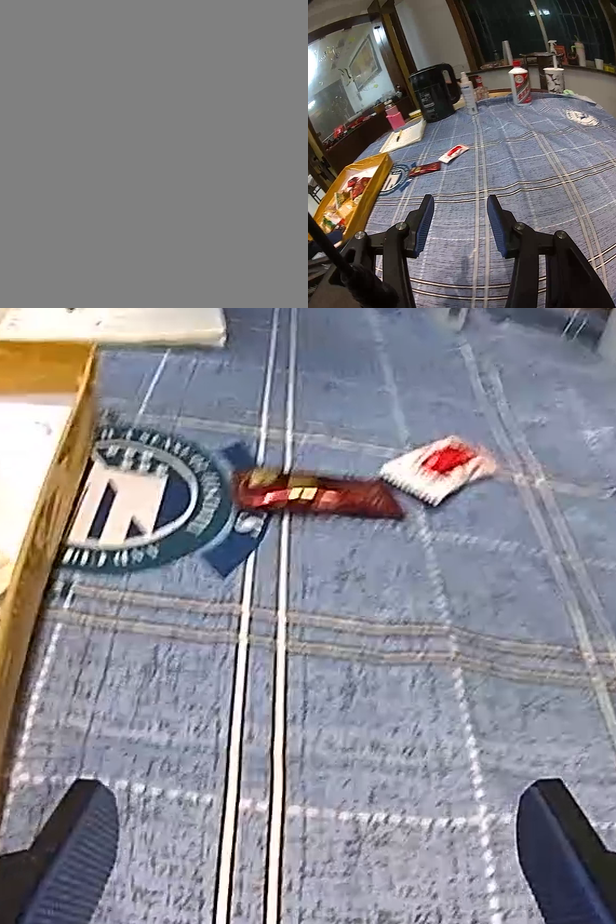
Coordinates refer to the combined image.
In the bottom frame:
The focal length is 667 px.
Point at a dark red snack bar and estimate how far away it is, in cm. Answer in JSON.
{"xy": [317, 496], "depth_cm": 31.1}
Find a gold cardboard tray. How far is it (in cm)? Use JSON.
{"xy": [17, 598], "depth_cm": 19.2}
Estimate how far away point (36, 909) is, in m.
0.08
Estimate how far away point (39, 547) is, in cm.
21.8
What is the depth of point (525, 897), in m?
0.19
